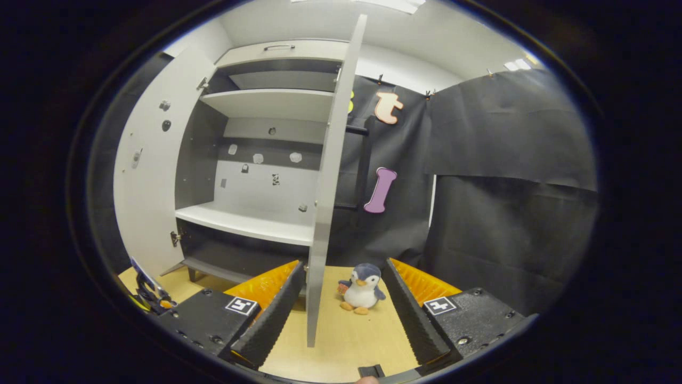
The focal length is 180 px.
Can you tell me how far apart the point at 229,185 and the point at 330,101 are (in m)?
0.535

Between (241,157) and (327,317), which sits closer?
(327,317)

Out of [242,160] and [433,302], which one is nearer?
[433,302]

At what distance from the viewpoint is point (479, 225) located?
57.4 centimetres

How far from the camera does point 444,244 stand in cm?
77.3

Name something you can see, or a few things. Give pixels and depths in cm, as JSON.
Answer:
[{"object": "penguin plush", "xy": [361, 288], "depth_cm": 49.0}]

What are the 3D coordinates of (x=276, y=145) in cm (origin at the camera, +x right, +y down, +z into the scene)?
(-25.2, -21.3, 59.5)

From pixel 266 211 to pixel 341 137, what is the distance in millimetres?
565

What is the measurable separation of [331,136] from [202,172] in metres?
0.622

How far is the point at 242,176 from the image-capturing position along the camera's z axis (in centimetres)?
59.3

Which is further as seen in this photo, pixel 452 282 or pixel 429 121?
pixel 429 121

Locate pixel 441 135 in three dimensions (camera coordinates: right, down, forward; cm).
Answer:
(59.6, -39.8, 82.7)

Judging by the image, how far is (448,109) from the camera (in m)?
0.737

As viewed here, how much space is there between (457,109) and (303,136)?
2.800 feet

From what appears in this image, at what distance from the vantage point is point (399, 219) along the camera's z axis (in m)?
0.984

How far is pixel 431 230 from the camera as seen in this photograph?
91.7cm

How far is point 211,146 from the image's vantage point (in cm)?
50.0

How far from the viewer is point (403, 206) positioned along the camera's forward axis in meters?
0.977
